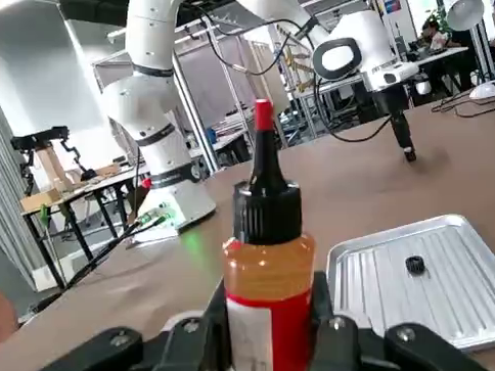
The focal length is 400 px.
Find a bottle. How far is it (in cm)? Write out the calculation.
Position in the image: (269, 253)
Edge pixels: (224, 246), (314, 246)
Span in the image = 314 - 224 = 90 px
Actual span ≈ 2.8 cm
Depth = focal length * actual span / span in the image = 400 * 2.8 / 90 = 12.4 cm
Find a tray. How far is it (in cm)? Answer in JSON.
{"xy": [464, 297], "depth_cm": 39.8}
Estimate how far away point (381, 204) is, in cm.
72.1
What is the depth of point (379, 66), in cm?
78.4
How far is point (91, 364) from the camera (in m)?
0.093
